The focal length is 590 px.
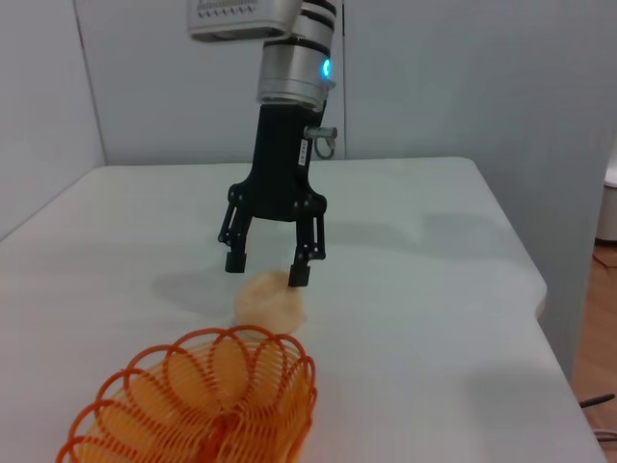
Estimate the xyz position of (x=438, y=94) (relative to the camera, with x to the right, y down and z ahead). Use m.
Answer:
(0.193, -0.199, 0.837)

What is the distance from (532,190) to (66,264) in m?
0.652

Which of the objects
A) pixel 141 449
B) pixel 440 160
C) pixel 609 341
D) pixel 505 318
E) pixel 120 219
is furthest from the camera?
pixel 609 341

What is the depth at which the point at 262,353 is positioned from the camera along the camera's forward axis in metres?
0.408

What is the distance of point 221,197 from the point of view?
2.564 feet

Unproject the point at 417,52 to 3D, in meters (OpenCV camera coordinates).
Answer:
(0.160, -0.250, 0.814)

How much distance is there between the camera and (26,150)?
719 millimetres

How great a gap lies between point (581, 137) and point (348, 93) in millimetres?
334

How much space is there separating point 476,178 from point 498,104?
0.120 meters

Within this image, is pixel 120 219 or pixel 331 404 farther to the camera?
pixel 120 219

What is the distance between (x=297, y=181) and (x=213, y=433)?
191mm

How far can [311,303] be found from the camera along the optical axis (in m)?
0.531

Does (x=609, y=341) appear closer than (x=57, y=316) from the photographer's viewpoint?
No

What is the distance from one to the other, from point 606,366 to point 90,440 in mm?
1460

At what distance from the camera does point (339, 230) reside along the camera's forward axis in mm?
671

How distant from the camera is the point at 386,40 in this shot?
0.812m

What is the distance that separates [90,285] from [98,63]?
0.417 m

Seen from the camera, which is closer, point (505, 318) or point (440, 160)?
point (505, 318)

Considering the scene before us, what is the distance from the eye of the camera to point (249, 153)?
0.903 meters

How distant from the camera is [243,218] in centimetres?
46.8

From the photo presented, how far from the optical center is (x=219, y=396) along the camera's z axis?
0.392 m

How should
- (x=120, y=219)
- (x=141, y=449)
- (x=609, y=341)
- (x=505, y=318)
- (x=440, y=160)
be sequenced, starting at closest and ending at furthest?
(x=141, y=449) → (x=505, y=318) → (x=120, y=219) → (x=440, y=160) → (x=609, y=341)

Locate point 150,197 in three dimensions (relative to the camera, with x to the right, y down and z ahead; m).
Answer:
(-0.203, -0.050, 0.793)
